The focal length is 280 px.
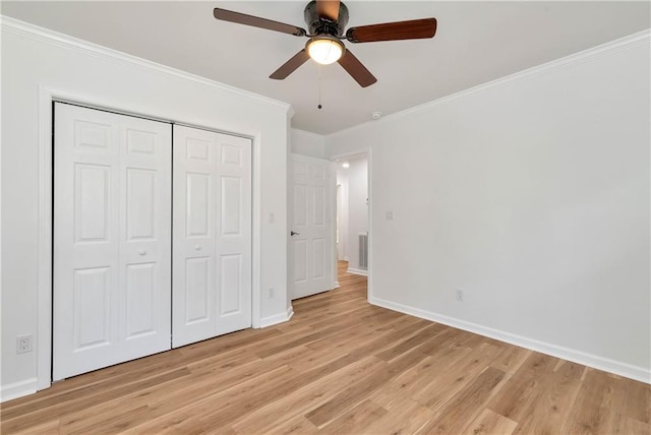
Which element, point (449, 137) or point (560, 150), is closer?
point (560, 150)

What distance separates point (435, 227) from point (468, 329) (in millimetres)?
1160

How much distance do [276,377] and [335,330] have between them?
1.01 m

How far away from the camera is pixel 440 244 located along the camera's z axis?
3.27m

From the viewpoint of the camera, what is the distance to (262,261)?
317 centimetres

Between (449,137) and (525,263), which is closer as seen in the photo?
(525,263)

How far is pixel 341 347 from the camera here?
8.77 feet

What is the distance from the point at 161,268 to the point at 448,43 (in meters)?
3.07

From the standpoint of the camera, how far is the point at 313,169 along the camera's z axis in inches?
174

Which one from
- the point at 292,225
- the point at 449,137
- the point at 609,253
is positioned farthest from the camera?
the point at 292,225

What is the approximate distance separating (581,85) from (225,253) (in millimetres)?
3583

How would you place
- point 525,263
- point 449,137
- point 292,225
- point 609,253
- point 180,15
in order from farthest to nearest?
point 292,225 → point 449,137 → point 525,263 → point 609,253 → point 180,15

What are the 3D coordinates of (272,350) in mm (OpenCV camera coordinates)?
(-497, 1236, 2609)

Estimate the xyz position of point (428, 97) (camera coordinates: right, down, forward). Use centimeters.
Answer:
(117, -136, 316)

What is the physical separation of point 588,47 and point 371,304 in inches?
135

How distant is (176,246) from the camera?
2645 mm

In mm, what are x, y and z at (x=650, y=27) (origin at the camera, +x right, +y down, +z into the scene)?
(2344, -1368, 2021)

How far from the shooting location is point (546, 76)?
8.24 feet

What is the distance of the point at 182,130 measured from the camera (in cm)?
267

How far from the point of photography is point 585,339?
7.68 ft

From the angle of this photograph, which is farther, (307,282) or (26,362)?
(307,282)

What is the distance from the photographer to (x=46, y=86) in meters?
2.05

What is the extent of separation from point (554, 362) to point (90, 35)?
178 inches
